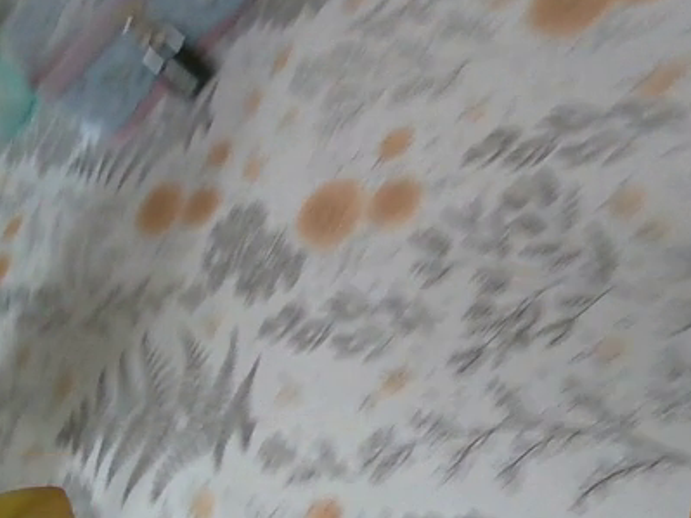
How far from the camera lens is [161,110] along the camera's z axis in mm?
522

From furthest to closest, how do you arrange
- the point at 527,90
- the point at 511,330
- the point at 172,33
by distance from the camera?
the point at 172,33, the point at 527,90, the point at 511,330

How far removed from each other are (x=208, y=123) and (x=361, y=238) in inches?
7.02

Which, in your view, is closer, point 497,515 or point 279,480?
point 497,515

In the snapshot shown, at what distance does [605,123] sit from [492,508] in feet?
0.59

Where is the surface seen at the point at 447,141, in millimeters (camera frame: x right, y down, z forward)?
(55, -63, 359)

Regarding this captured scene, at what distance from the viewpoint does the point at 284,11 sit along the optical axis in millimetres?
491

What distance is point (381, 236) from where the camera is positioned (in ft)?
1.17

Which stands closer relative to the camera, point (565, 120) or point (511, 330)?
point (511, 330)

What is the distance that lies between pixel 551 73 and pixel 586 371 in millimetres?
157

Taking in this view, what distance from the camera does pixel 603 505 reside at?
245mm

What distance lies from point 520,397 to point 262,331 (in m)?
0.15

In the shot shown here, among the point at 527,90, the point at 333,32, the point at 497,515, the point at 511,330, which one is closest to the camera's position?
the point at 497,515

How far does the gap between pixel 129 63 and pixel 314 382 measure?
11.65 inches

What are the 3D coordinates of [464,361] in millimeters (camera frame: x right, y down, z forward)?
(53, 46, 300)

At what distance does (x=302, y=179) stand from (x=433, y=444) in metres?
0.18

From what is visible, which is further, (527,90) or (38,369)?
(38,369)

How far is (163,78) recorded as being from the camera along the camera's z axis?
20.34 inches

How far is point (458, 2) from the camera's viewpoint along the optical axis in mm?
400

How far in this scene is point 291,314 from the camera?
366 mm

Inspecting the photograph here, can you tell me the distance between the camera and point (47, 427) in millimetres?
435

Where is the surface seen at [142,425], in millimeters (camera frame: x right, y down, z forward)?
(-115, 95, 390)

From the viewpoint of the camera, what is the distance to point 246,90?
1.554 feet
